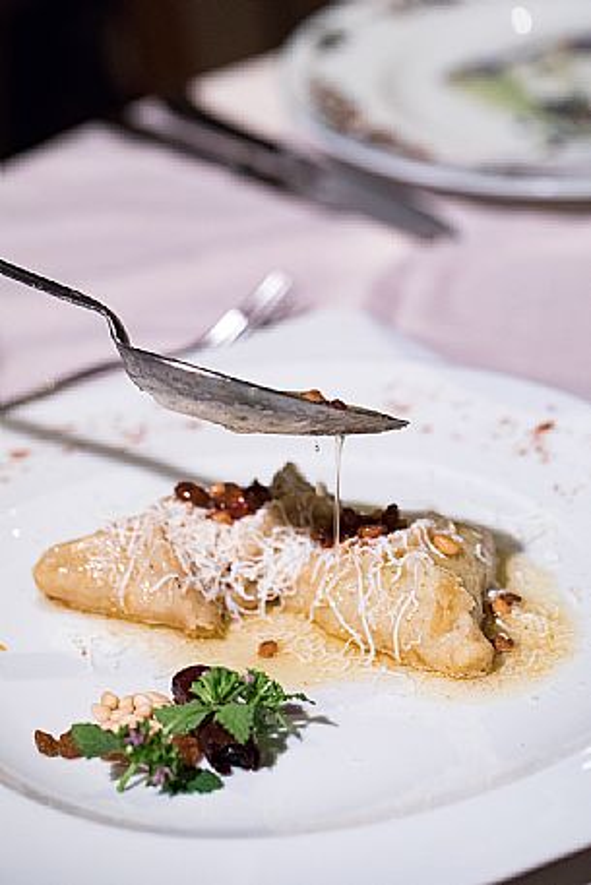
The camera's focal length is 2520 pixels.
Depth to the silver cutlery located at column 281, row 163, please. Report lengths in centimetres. Estimated at 110.5 centimetres.
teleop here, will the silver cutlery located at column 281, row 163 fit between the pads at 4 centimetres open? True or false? True
